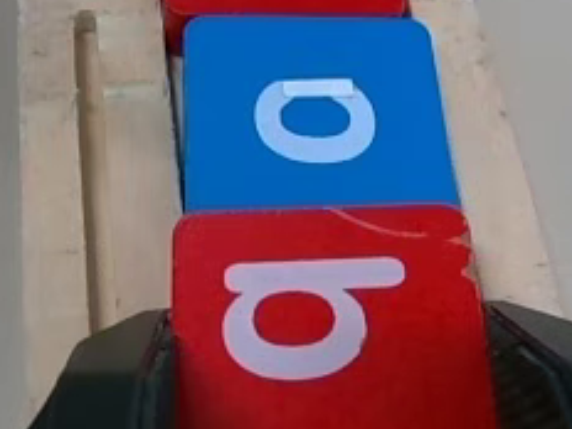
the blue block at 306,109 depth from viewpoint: 10.6 cm
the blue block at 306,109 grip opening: 2.8 cm
